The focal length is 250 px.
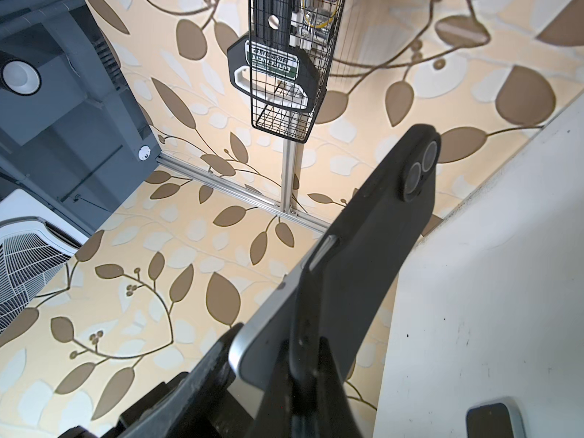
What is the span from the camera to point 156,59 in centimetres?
61.5

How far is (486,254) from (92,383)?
904 millimetres

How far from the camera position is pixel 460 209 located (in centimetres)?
51.7

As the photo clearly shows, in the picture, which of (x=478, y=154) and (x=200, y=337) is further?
(x=200, y=337)

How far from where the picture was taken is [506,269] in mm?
332

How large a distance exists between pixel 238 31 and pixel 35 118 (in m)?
2.160

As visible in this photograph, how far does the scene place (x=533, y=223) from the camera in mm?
313

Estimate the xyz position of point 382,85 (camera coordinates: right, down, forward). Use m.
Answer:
(0.166, -0.228, 0.436)

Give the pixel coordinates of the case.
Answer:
(373,246)

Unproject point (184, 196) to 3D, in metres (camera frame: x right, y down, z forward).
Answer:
(-0.390, -0.077, 0.915)

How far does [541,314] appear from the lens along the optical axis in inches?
10.21

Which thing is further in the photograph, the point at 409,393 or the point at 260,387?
the point at 409,393

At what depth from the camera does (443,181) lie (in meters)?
0.534

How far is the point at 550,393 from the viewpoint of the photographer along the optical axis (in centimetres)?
22.6

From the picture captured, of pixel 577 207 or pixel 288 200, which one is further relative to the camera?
pixel 288 200

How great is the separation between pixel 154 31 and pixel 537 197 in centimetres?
77.9

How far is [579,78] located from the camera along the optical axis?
317mm

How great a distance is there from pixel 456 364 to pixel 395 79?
17.56 inches
